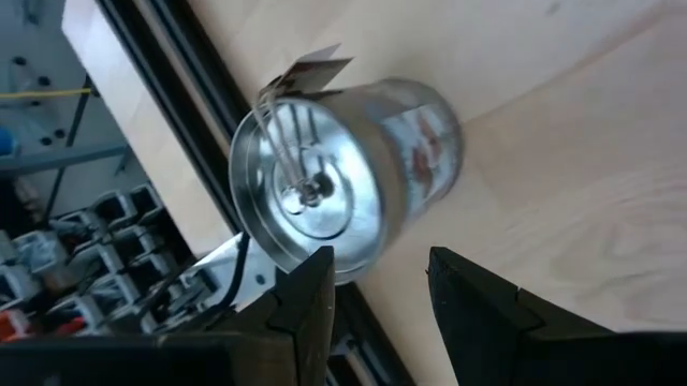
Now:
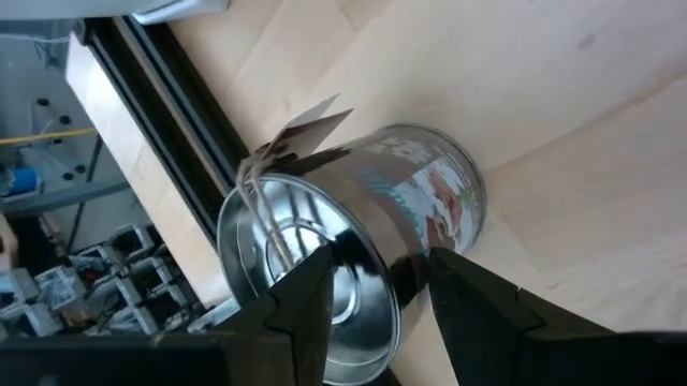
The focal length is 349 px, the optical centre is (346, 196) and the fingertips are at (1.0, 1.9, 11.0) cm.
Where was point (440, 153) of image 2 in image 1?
[427, 101]
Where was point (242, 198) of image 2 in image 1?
[256, 121]
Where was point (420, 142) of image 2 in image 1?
[410, 90]
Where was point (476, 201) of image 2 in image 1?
[454, 146]
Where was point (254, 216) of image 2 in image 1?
[266, 135]
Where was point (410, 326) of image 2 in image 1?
[393, 238]
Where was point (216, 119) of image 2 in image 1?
[218, 70]
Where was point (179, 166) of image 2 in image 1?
[180, 116]
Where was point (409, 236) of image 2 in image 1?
[397, 158]
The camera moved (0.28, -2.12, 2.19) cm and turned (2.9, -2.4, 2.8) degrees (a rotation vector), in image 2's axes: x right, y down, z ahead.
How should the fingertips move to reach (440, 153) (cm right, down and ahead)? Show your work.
In image 1: (427, 101)
Lens distortion: small
With the camera's turn undone = (427, 101) rotated by (-2.9, 2.4, -2.8) degrees = (437, 115)
Parallax in y = 115 - 153 = -38 px
Pixels from centre = 115 - 196 = -81 px
Depth = (focal length * move down - pixels from centre * move ahead) / parallax = (349 * (-2.12) - (-81) * 2.19) / (-38) = (-739.88 - (-177.39)) / (-38) = -562.49 / (-38) = 14.8 cm
Right of the camera = (x - centre x) * depth / focal length = (440 - 346) * 14.8 / 349 = 4.0 cm
Down from the camera = (y - centre y) * depth / focal length = (153 - 196) * 14.8 / 349 = -1.8 cm
Offset = (right, down, depth) - fingertips = (4.0, -1.8, 14.8) - (1.0, 1.9, 11.0) = (3.0, -3.7, 3.8) cm
Would closing now pinch that exact spot? no
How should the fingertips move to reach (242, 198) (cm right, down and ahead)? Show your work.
In image 1: (256, 121)
Lens distortion: small
With the camera's turn undone = (256, 121) rotated by (-2.9, 2.4, -2.8) degrees = (269, 144)
Parallax in y = 144 - 198 = -54 px
Pixels from centre = 144 - 196 = -52 px
Depth = (focal length * move down - pixels from centre * move ahead) / parallax = (349 * (-2.12) - (-52) * 2.19) / (-54) = (-739.88 - (-113.88)) / (-54) = -626 / (-54) = 11.6 cm
Right of the camera = (x - centre x) * depth / focal length = (242 - 346) * 11.6 / 349 = -3.5 cm
Down from the camera = (y - centre y) * depth / focal length = (198 - 196) * 11.6 / 349 = 0.1 cm
Offset = (right, down, depth) - fingertips = (-3.5, 0.1, 11.6) - (1.0, 1.9, 11.0) = (-4.5, -1.8, 0.6) cm
Would closing now pinch that exact spot? maybe
